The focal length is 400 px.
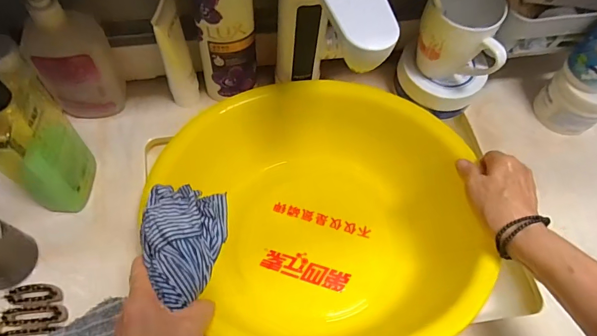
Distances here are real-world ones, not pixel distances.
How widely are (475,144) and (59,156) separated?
0.53 m

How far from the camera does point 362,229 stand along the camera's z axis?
0.54 meters

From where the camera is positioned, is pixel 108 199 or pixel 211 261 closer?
pixel 211 261

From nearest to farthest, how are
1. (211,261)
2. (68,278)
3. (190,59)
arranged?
(211,261) < (68,278) < (190,59)

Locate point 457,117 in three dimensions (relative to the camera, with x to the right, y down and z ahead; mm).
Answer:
(231, -73, 599)

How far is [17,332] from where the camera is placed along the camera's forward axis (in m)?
0.40

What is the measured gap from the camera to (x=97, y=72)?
0.47m

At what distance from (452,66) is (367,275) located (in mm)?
280

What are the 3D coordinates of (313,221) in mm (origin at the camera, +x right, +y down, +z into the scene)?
(19, 74, 546)

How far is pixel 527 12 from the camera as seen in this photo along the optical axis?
0.52 metres

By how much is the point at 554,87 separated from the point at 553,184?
0.13m

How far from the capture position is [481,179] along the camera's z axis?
0.41 metres

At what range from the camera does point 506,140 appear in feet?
1.90

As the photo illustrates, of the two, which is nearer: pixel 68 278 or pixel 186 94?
pixel 68 278

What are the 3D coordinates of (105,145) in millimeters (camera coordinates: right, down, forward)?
(-257, -30, 527)

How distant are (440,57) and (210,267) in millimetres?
363

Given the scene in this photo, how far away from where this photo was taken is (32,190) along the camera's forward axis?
0.41 metres

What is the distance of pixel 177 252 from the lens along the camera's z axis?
34.3 centimetres

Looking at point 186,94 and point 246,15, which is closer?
point 246,15

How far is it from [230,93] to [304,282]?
0.27 meters

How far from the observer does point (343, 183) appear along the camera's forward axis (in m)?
0.56

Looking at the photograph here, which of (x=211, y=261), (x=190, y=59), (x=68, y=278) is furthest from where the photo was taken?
(x=190, y=59)

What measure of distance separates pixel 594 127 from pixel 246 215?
0.51 m
